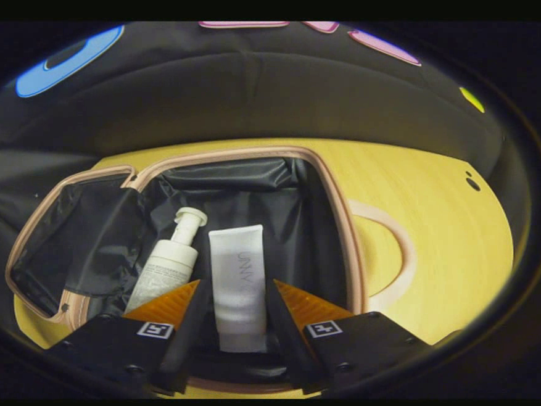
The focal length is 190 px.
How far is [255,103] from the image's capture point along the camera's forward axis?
28.4 centimetres

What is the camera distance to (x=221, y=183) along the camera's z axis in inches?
8.74

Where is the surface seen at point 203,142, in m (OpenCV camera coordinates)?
(-0.138, -0.157, 0.373)

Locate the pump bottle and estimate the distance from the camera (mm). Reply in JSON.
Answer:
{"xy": [166, 269], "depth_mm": 126}

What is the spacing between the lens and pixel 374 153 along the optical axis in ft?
1.122

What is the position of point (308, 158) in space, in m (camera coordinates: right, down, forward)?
(0.048, -0.062, 0.217)

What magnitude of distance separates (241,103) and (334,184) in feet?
0.758

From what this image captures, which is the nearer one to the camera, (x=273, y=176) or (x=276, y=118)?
(x=273, y=176)

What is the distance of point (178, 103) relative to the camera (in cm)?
25.8

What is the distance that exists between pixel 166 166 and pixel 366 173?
0.317m

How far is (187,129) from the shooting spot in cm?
33.1

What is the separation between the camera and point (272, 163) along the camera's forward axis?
0.223 meters

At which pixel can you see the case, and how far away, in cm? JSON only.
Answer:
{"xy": [329, 192], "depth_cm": 17.6}

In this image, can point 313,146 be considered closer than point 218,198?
No

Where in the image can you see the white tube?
(238, 278)

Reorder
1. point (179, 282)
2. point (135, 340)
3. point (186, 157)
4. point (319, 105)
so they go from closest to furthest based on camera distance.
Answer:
point (135, 340), point (179, 282), point (186, 157), point (319, 105)

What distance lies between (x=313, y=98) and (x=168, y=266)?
0.352 meters

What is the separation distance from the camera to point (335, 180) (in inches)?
7.16

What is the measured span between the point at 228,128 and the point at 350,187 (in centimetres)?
25.5

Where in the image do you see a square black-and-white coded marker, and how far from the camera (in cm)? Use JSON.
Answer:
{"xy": [155, 330], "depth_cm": 4.9}

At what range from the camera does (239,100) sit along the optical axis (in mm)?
273
